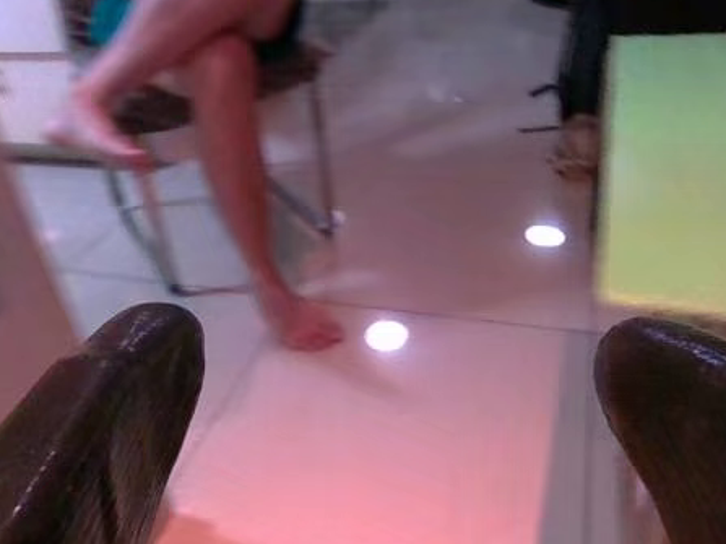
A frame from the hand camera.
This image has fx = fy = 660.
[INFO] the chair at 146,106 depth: 1.025 m
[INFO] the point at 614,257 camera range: 0.304 m
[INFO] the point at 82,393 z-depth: 0.070 m
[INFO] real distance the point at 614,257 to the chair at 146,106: 0.886 m
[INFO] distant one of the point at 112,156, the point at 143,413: The point at 112,156
